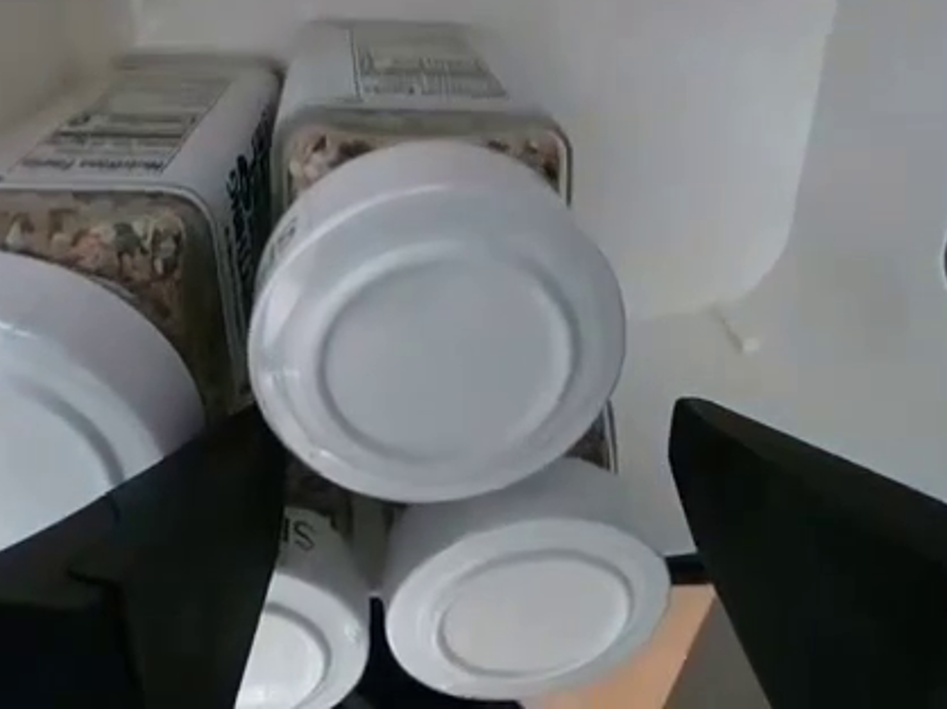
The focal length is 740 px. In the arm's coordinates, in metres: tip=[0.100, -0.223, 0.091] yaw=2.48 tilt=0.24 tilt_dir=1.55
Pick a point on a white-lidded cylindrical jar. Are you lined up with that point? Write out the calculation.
White-lidded cylindrical jar: at (526, 581)
Where the gripper would land: (472, 437)
Error right in the image ≈ 0.005 m
Error up in the image ≈ -0.016 m
Image right, in the arm's axes = (cos(yaw), sin(yaw)) = (cos(2.48), sin(2.48)) = (-0.789, 0.614)
Image up, in the arm's axes = (-sin(yaw), cos(yaw)) = (-0.614, -0.789)
Move = error right * image right + error up * image up = 0.005 * (-0.789, 0.614) + (-0.016) * (-0.614, -0.789) = (0.006, 0.016) m
Goal = tip + move = (0.100, -0.223) + (0.006, 0.016) = (0.106, -0.207) m
Length of the move = sqrt(0.006^2 + 0.016^2) = 0.017 m
Lined up (within 0.02 m)? 0.017 < 0.02, so yes
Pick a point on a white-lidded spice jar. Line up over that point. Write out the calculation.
White-lidded spice jar: at (436, 338)
Where the gripper would land: (472, 437)
Error right in the image ≈ -0.009 m
Error up in the image ≈ 0.026 m
Image right, in the arm's axes = (cos(yaw), sin(yaw)) = (cos(2.48), sin(2.48)) = (-0.789, 0.614)
Image up, in the arm's axes = (-sin(yaw), cos(yaw)) = (-0.614, -0.789)
Move = error right * image right + error up * image up = -0.009 * (-0.789, 0.614) + 0.026 * (-0.614, -0.789) = (-0.009, -0.026) m
Goal = tip + move = (0.100, -0.223) + (-0.009, -0.026) = (0.091, -0.249) m
Length of the move = sqrt((-0.009)^2 + (-0.026)^2) = 0.028 m
Lined up already (within 0.02 m)? 0.028 >= 0.02, so no
